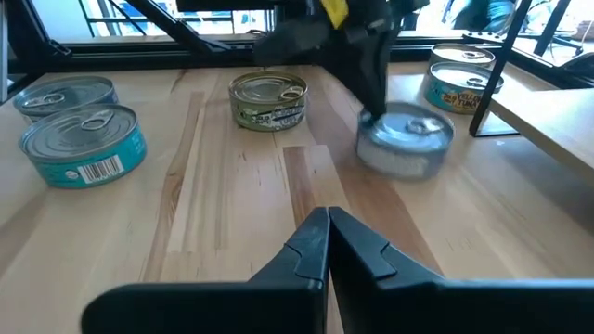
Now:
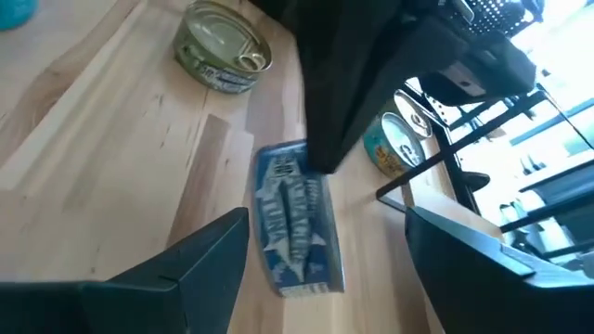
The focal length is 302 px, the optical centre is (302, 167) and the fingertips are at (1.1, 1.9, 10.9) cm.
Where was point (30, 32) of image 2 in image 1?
[148, 162]
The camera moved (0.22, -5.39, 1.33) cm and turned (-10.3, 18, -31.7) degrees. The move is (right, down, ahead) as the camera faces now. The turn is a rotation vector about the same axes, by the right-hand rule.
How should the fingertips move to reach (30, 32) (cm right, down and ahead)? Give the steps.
Match in image 1: (148, 162)
Lens distortion: small
With the camera's turn undone = (148, 162) rotated by (10.3, -18, 31.7) degrees = (46, -36)
Disparity in y = -36 − 32 = -68 px
Pixels from centre = -36 − 167 = -203 px
Depth = (focal length × move down − pixels from centre × move ahead) / disparity = (302 × (-5.39) − (-203) × 1.33) / (-68) = (-1627.78 − (-269.99)) / (-68) = -1357.79 / (-68) = 20.0 cm
Right of the camera ≈ -18.3 cm
Down from the camera ≈ -9.0 cm
Offset = (right, down, depth) − fingertips = (-18.3, -9.0, 20.0) − (1.1, 1.9, 10.9) = (-19.4, -10.9, 9.1) cm
Would the fingertips close on that exact spot? no
